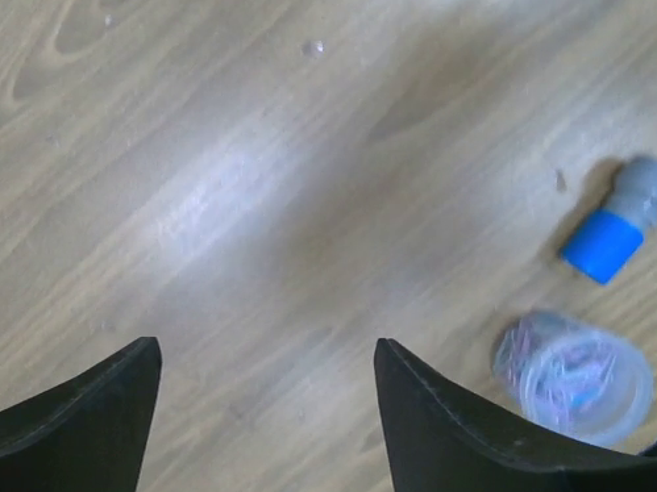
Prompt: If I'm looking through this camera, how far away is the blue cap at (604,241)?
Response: In this image, the depth of the blue cap at (604,241) is roughly 260mm.

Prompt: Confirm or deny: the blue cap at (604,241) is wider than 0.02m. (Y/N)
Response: Y

